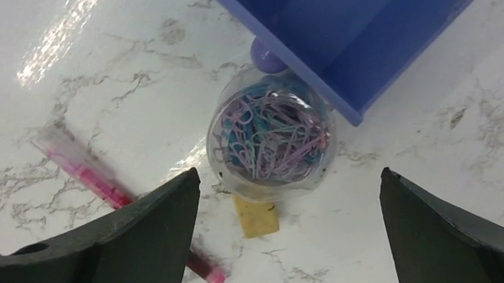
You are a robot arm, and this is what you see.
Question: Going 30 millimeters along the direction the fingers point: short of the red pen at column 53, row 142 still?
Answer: Yes.

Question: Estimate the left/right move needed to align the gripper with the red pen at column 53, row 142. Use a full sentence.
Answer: The lateral shift required before the jaws line up with the red pen at column 53, row 142 is 129 millimeters to the left.

